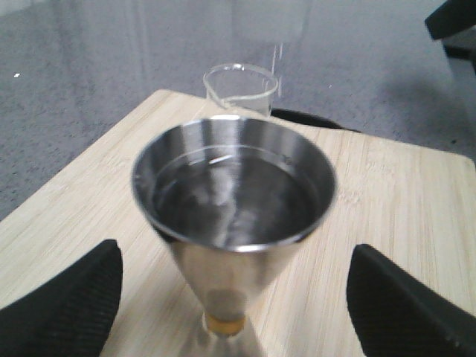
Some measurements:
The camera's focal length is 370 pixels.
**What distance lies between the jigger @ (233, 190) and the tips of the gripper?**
I'd put it at 2.6 centimeters.

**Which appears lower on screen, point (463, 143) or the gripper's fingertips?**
The gripper's fingertips are lower in the image.

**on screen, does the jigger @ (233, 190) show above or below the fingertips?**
In the picture, the jigger @ (233, 190) is above the fingertips.

